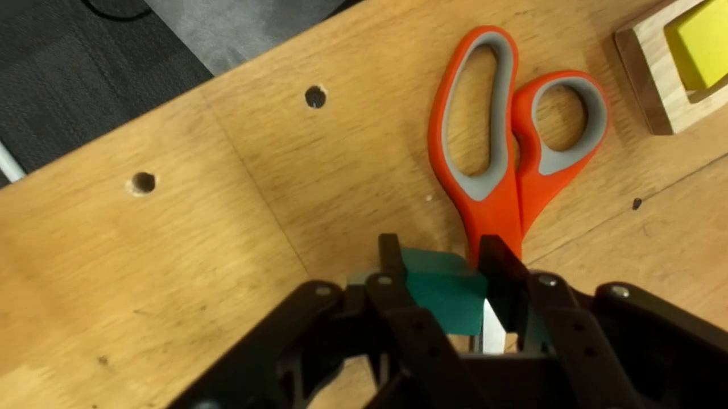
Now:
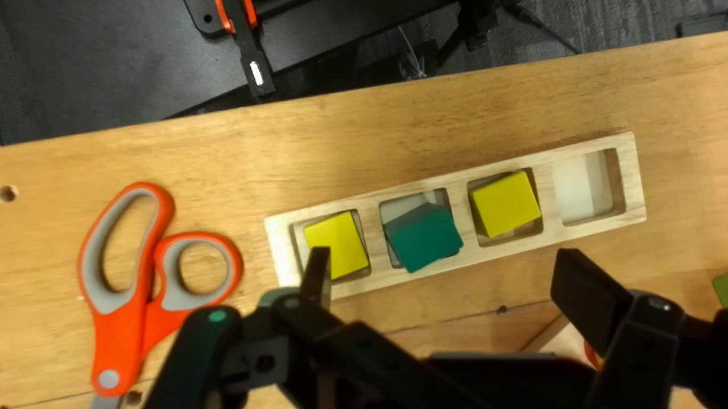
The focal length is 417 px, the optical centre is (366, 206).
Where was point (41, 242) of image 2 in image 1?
[370, 144]
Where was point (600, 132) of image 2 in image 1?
out of view
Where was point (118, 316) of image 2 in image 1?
[494, 198]
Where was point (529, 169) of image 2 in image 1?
out of view
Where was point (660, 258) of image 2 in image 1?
out of view
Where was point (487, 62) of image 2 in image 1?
out of view
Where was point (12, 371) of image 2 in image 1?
hidden
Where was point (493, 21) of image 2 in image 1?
out of view
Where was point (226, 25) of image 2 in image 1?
out of view
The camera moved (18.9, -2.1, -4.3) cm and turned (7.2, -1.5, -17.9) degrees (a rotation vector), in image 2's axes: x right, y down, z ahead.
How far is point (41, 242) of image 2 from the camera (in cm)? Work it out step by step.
Match in image 1: (370, 144)
Lens distortion: small
With the camera's turn undone = (370, 144) rotated by (-7.2, 1.5, 17.9) degrees = (391, 202)
Parallax in x = 391 - 41 = 350 px
Pixels from centre = 391 - 366 = 25 px
Depth = (focal length · move right - pixels from centre · move ahead) / parallax = (417 · 18.9 - 25 · (-4.3)) / 350 = (7881.3 - (-107.5)) / 350 = 7988.8 / 350 = 22.8 cm
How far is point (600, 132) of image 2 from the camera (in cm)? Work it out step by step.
Match in image 1: out of view, so can't triangulate
Estimated depth ≈ 25.1 cm
